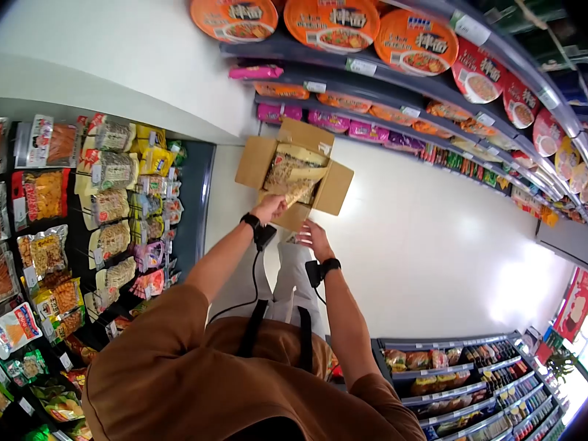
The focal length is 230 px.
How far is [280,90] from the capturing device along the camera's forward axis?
2.314 feet

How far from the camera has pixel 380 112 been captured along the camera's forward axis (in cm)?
76.0

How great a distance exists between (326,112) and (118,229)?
105.7 centimetres

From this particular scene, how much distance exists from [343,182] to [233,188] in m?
0.817

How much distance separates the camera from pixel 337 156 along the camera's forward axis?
5.058 ft

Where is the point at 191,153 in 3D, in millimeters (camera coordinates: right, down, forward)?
(-577, -383, 1158)

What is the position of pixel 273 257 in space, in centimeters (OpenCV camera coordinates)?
(-10.3, 18.7, 114.8)

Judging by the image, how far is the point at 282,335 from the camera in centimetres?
52.2

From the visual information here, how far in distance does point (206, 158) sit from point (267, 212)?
77.7 centimetres

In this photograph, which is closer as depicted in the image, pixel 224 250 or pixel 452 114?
pixel 224 250

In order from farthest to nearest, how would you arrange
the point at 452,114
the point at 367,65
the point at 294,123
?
the point at 294,123, the point at 452,114, the point at 367,65

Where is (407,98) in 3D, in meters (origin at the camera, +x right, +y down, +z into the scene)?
(0.374, -0.397, 0.596)

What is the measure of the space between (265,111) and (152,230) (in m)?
0.789

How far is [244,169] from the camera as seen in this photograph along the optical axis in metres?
0.931

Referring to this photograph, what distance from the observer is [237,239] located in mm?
499

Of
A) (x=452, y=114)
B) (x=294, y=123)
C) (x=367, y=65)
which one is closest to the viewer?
(x=367, y=65)

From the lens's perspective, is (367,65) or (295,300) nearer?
(367,65)

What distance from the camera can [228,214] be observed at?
149.9cm

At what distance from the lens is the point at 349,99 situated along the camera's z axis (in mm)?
712

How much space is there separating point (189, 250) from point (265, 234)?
0.912m

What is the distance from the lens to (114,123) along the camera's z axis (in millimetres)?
601

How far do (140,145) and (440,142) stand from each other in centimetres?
136.9

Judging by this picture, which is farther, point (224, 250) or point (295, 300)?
point (295, 300)
